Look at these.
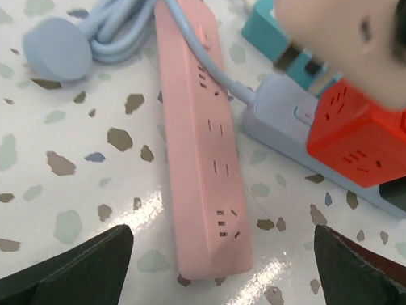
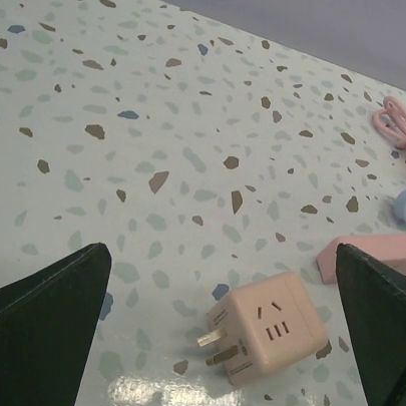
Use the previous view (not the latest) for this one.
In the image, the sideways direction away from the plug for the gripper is left.
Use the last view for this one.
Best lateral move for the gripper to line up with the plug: right.
